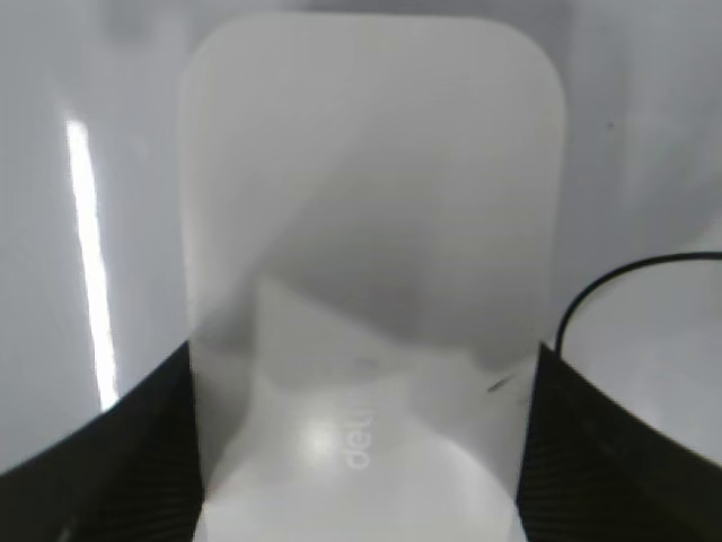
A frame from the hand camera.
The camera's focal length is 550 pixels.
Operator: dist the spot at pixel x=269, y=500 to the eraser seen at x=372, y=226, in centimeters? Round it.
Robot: 6 cm
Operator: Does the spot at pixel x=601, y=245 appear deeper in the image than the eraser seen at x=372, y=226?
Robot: Yes
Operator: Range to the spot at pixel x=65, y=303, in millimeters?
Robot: 134 mm
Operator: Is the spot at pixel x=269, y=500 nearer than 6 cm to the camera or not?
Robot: No
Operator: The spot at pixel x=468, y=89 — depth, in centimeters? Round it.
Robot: 9 cm
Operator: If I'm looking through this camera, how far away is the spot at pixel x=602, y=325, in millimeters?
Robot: 123 mm
